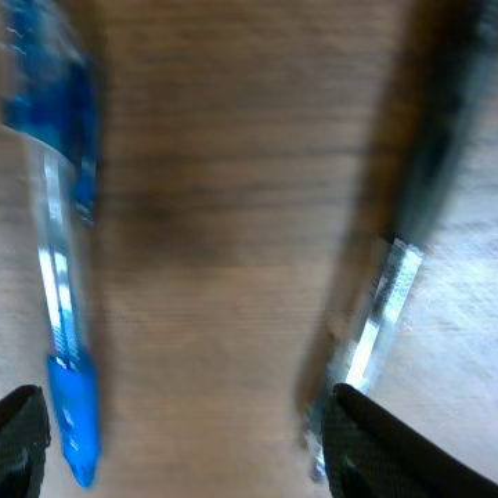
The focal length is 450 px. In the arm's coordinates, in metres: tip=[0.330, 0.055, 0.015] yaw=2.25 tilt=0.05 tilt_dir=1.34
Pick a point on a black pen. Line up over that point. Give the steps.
Black pen: pixel (389, 263)
Going straight down, the gripper lands at: (187, 330)
Offset right in the picture ≈ 0.048 m
Offset up in the picture ≈ 0.021 m
Picture right, in the arm's axes = (cos(yaw), sin(yaw)) = (cos(2.25), sin(2.25)) = (-0.628, 0.778)
Picture up, in the arm's axes = (-sin(yaw), cos(yaw)) = (-0.778, -0.628)
Move = offset right × picture right + offset up × picture up = 0.048 × (-0.628, 0.778) + 0.021 × (-0.778, -0.628) = (-0.046, 0.024) m
Goal = tip + move = (0.330, 0.055) + (-0.046, 0.024) = (0.284, 0.079) m
Distance to move = √((-0.046)² + 0.024²) = 0.052 m
Lined up before moving (within 0.02 m)? 0.052 ≥ 0.02, so no
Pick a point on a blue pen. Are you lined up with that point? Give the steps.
Blue pen: pixel (57, 249)
Going straight down, the gripper lands at: (187, 330)
Offset right in the picture ≈ -0.031 m
Offset up in the picture ≈ 0.025 m
Picture right, in the arm's axes = (cos(yaw), sin(yaw)) = (cos(2.25), sin(2.25)) = (-0.628, 0.778)
Picture up, in the arm's axes = (-sin(yaw), cos(yaw)) = (-0.778, -0.628)
Move = offset right × picture right + offset up × picture up = -0.031 × (-0.628, 0.778) + 0.025 × (-0.778, -0.628) = (0.000, -0.040) m
Goal = tip + move = (0.330, 0.055) + (0.000, -0.040) = (0.330, 0.015) m
Distance to move = √(0.000² + (-0.040)²) = 0.040 m
Lined up (within 0.02 m)? 0.040 ≥ 0.02, so no
